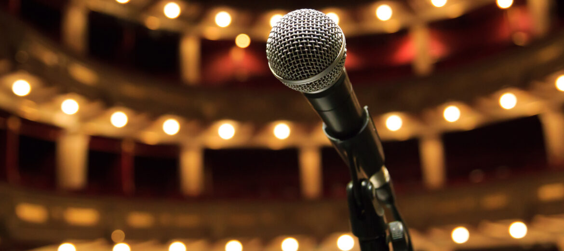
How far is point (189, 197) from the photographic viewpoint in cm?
1270

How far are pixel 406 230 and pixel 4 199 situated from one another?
9.51 meters

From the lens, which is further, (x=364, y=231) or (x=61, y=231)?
(x=61, y=231)

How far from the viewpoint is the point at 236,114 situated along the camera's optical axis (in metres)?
14.0

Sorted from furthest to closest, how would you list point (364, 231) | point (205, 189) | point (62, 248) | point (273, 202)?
point (205, 189), point (273, 202), point (62, 248), point (364, 231)

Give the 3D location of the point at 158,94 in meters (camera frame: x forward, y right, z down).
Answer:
(13.48, -3.13, -0.79)

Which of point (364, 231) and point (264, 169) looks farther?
point (264, 169)

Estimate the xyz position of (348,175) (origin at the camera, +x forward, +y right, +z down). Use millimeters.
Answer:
(15453, 1921, 1446)

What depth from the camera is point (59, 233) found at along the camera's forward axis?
10.7 m

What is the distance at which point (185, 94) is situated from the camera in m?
13.8

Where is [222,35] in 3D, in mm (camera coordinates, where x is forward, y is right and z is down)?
(16062, -1794, -2709)

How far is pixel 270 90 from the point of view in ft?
46.4

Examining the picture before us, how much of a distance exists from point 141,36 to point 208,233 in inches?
257

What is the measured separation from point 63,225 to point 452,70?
942cm

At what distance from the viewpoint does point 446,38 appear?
51.4 feet

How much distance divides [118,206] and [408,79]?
7597 mm

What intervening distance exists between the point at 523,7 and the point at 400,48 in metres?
3.52

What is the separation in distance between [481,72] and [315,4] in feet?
18.7

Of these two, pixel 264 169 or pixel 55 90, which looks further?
pixel 264 169

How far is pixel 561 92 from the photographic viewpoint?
11.7m

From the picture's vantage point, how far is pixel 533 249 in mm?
12320

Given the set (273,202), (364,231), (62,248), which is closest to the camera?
(364,231)

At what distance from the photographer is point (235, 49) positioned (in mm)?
16625
